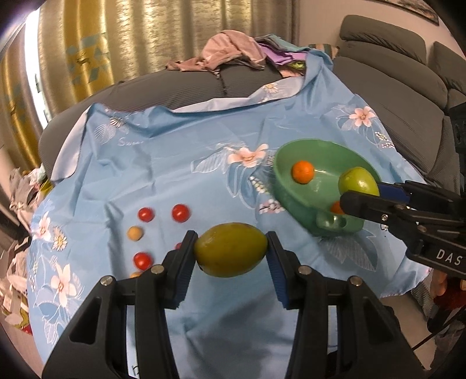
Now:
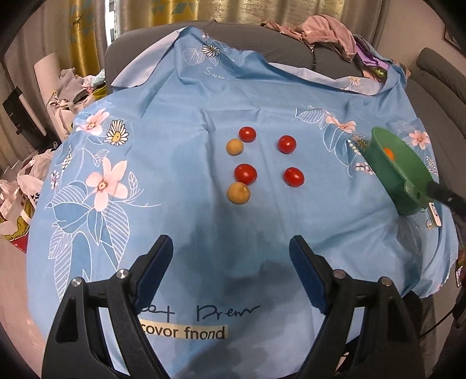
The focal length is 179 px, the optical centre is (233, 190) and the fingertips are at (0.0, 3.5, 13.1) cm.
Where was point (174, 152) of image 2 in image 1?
[93, 251]
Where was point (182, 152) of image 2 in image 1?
[97, 251]
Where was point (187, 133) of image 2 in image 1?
[98, 232]
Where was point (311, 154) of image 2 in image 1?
[212, 209]
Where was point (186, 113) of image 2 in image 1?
[97, 210]
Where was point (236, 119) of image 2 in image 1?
[137, 199]
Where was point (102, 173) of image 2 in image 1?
[58, 276]
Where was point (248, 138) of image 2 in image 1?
[146, 218]
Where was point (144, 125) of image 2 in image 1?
[72, 228]
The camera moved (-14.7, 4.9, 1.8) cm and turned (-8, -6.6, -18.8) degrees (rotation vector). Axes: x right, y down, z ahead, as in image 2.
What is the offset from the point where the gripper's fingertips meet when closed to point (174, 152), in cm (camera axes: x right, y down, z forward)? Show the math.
Match in image 1: (93, 251)
Lens distortion: too large to triangulate
Depth by eye ~ 25.1 cm
Right of the camera ~ -8.7 cm
Down from the camera ~ -5.7 cm
From the fingertips = (right, down, depth) - fingertips = (-8.7, -5.7, 25.1) - (0.0, 3.5, 13.1) = (-8.7, -9.2, 12.0) cm
Between the fingers? no
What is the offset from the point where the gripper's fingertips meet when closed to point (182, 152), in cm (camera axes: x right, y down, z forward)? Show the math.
Match in image 1: (97, 251)
Lens distortion: too large to triangulate
Depth by eye ~ 24.5 cm
Right of the camera ~ -7.3 cm
Down from the camera ~ -5.5 cm
From the fingertips = (right, down, depth) - fingertips = (-7.3, -5.5, 24.5) - (0.0, 3.5, 13.1) = (-7.3, -9.0, 11.4) cm
Between the fingers? no
